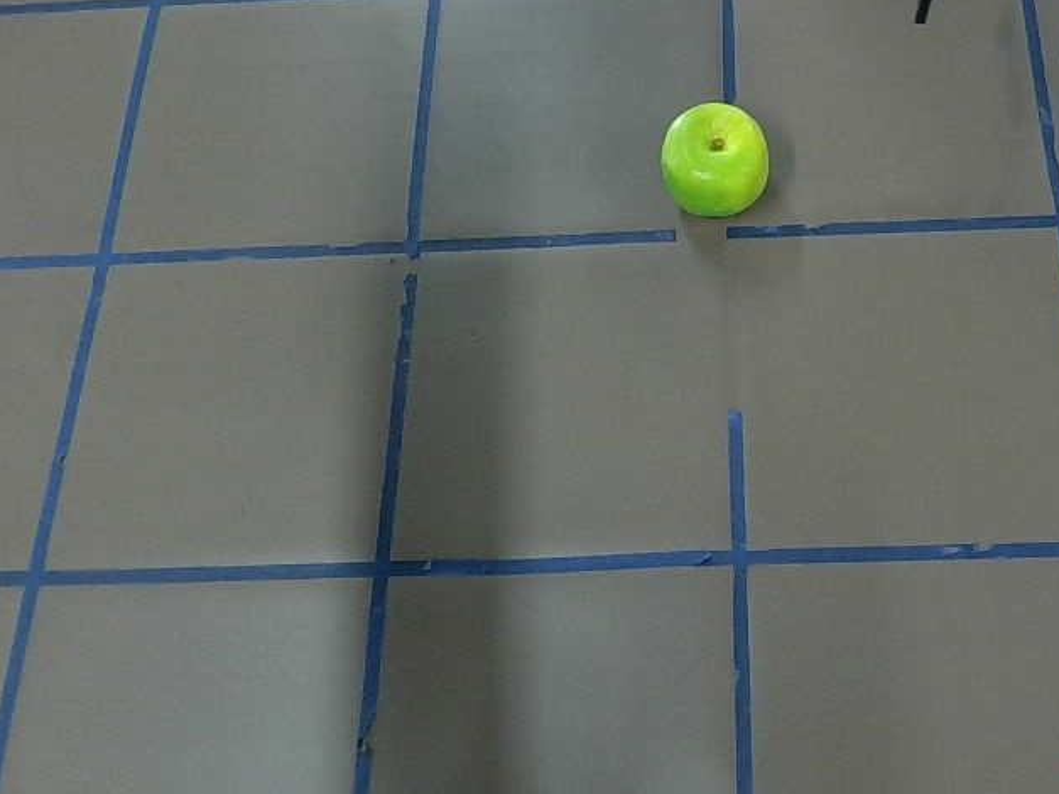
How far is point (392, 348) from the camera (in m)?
0.862
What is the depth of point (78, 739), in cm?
76.6
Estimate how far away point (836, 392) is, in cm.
82.9
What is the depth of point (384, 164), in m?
0.926
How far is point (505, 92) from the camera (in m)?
0.945
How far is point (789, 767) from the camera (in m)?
0.728
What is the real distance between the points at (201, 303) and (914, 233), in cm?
53.7
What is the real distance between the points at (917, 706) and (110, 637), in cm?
53.5
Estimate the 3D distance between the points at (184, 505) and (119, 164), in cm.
29.3
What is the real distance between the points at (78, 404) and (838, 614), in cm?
56.6
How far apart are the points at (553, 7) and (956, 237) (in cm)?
38.3
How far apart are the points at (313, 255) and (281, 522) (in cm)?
20.3
